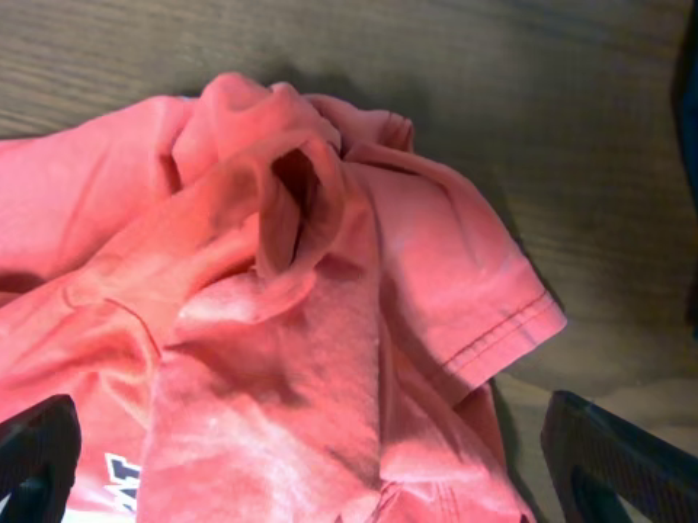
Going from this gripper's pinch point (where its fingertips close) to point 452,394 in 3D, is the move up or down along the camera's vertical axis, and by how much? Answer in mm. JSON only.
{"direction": "down", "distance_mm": 26}

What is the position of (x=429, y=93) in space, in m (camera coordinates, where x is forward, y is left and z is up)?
(0.246, -0.041, 0.086)

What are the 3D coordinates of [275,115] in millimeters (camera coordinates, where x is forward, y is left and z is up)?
(183, 29, 57)

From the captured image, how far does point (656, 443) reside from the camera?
7.5cm

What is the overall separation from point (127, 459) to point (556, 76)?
28.3 centimetres

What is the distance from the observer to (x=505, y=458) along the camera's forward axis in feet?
0.797

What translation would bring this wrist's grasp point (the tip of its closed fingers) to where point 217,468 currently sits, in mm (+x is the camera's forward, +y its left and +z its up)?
(64, 36, -37)

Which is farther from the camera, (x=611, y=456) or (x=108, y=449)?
(x=108, y=449)

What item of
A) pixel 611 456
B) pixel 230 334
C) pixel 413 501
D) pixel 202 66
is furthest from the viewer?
pixel 202 66

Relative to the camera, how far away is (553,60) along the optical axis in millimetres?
251

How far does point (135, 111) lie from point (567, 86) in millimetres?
218

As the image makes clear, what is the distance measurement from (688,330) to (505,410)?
3.95 inches

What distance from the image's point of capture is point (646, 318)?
24.9cm

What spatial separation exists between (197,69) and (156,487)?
197 millimetres

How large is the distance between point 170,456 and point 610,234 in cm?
22.8

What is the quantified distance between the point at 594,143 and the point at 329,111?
14.0 centimetres

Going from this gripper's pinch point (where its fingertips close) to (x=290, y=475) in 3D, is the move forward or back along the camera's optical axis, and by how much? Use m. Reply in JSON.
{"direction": "forward", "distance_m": 0.060}

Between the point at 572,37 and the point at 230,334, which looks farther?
the point at 572,37

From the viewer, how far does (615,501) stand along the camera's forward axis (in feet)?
0.284

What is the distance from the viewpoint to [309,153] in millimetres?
177

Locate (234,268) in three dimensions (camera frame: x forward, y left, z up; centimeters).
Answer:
(17.7, 4.4, -0.2)

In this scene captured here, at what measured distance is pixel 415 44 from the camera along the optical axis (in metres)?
0.246

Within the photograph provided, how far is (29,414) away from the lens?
78 millimetres

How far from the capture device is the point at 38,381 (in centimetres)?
21.1

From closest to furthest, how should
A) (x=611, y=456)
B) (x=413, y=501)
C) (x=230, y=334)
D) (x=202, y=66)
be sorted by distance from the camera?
1. (x=611, y=456)
2. (x=230, y=334)
3. (x=413, y=501)
4. (x=202, y=66)

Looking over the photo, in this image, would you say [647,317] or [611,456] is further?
[647,317]

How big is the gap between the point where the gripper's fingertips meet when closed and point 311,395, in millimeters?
66
